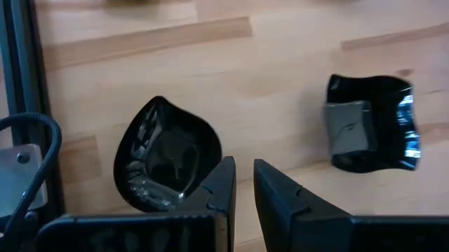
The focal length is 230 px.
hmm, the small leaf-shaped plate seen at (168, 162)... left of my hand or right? left
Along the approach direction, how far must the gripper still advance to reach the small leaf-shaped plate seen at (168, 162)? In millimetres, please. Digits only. 82
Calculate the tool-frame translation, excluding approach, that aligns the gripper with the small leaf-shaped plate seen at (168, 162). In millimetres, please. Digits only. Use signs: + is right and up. [-62, -42]
